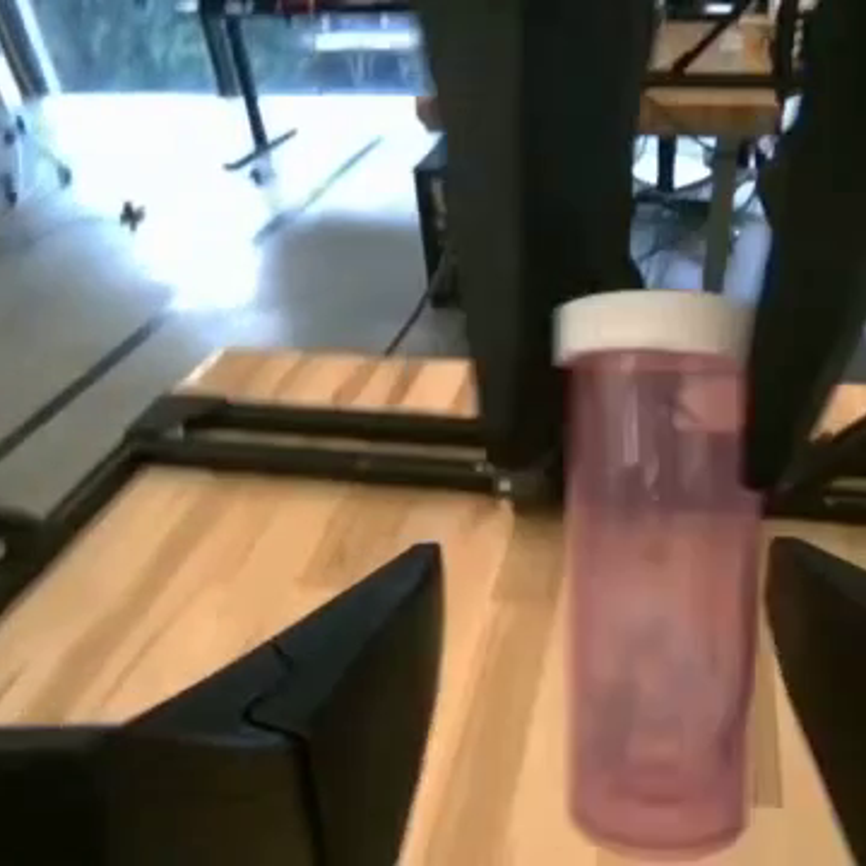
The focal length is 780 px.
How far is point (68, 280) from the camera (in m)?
3.103
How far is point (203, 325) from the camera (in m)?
2.728
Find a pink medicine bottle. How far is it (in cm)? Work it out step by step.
Location: (650, 345)
Edges: (570, 576), (755, 571)
Size in pixels = sqrt((755 - 570)^2 + (576 - 571)^2) = 185 px
Real size: about 2.1 cm
Depth = focal length * real size / size in pixels = 780 * 2.1 / 185 = 8.9 cm
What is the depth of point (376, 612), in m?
0.081
